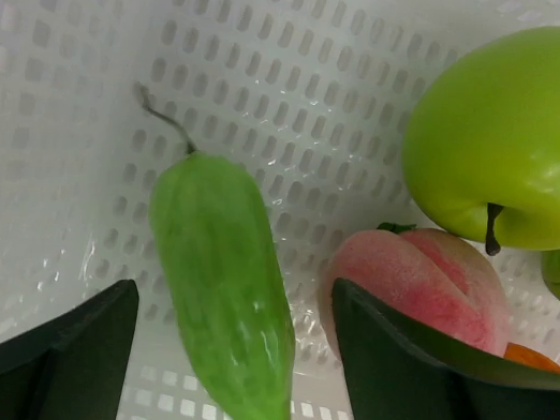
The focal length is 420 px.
Operator: Measuring distance in pixels from the image's bottom edge, which of the green apple @ (494, 138) or the orange @ (539, 357) is closer? Answer in JSON.
Robot: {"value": "the orange"}
Operator: Which gripper side, right or left, should face away from the orange @ (539, 357) for a sideways push, as the camera sees it? Answer in JSON.
Robot: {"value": "left"}
